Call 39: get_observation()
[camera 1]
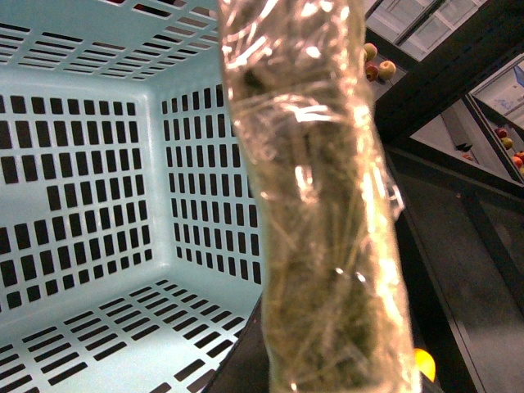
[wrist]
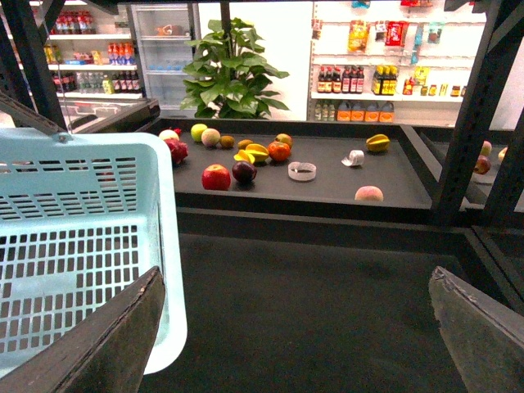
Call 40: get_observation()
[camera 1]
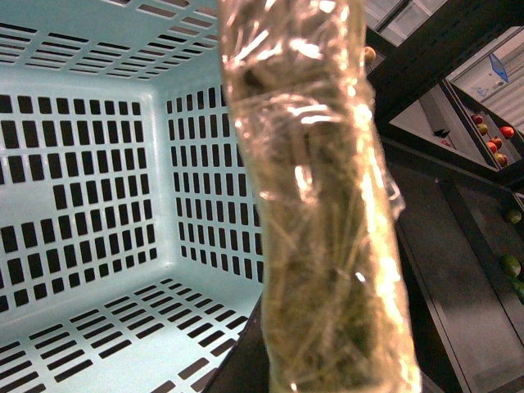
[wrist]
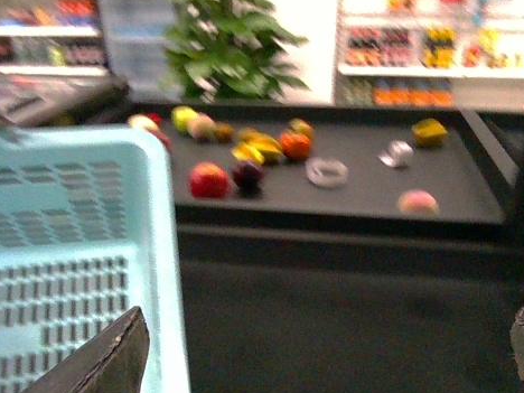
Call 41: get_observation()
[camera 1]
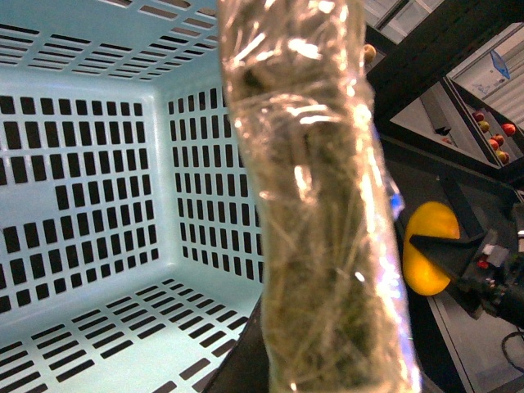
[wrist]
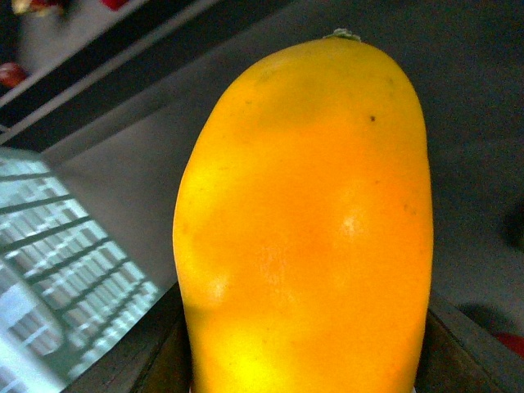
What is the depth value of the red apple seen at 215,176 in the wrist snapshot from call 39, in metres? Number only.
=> 1.054
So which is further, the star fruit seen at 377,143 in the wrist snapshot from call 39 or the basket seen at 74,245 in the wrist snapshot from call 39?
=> star fruit
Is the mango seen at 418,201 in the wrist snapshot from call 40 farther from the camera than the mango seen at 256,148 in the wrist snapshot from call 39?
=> nope
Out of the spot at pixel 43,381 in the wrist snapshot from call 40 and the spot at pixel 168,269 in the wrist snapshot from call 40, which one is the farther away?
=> spot at pixel 168,269 in the wrist snapshot from call 40
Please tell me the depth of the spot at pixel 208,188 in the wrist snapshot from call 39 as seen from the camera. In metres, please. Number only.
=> 1.067
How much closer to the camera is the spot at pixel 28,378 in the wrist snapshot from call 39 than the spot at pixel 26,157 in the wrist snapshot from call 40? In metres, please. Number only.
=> 0.346
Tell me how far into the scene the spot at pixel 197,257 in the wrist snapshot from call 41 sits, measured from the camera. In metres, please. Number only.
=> 0.068
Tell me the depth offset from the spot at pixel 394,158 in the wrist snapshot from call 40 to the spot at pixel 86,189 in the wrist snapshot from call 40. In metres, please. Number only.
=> -0.760
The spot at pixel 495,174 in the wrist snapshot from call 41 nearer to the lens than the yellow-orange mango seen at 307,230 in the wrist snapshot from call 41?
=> nope
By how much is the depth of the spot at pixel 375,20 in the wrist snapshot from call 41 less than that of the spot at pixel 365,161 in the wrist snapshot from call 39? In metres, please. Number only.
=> 0.873
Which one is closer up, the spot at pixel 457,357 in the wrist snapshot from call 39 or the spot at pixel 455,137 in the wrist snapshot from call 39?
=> spot at pixel 457,357 in the wrist snapshot from call 39
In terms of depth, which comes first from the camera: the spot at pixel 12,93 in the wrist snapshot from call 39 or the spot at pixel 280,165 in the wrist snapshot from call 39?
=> spot at pixel 12,93 in the wrist snapshot from call 39
